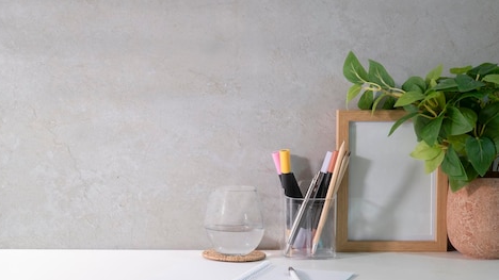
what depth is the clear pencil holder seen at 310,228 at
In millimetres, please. About 1724 millimetres
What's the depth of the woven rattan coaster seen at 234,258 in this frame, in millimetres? About 1697 millimetres
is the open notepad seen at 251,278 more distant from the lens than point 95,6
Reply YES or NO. NO
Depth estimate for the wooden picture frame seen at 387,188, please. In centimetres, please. About 176.6 centimetres
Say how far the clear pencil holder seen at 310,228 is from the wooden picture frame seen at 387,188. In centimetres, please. About 14.7 centimetres
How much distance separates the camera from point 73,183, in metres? About 1.823 metres
